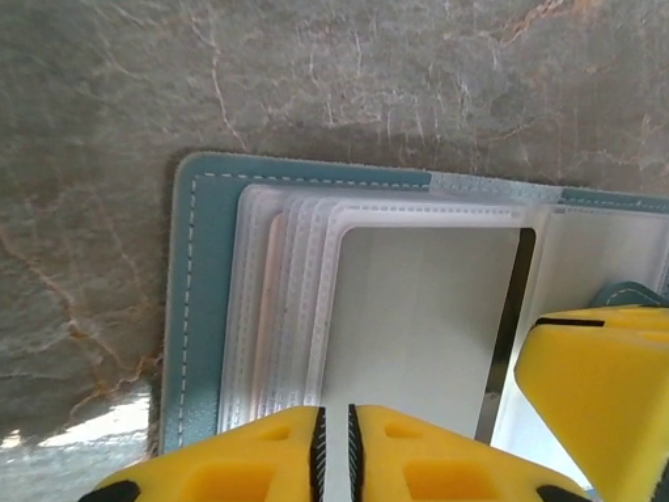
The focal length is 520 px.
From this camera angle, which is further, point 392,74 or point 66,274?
point 392,74

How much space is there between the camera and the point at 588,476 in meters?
0.105

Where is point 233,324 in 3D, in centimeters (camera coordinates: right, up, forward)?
(-2.0, -1.4, 10.1)

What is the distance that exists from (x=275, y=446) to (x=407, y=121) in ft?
0.246

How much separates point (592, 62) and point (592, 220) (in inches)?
1.85

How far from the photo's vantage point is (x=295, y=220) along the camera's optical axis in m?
0.098

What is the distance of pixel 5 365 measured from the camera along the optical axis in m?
0.086

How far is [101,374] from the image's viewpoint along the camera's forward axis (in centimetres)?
9.5

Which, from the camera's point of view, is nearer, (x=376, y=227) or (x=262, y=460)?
(x=262, y=460)

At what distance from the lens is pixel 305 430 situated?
0.260ft

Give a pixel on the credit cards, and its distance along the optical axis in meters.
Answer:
(428,313), 0.122 meters

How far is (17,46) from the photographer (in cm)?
7.5

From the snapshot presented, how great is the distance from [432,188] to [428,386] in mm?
49

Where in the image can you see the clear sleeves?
(278, 316)

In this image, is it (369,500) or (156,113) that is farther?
(156,113)

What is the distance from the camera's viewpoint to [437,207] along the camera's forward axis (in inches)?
4.42

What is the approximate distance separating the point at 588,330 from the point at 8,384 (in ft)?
0.377

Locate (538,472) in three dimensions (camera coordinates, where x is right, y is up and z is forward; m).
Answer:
(0.026, -0.028, 0.067)

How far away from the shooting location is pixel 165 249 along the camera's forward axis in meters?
0.095
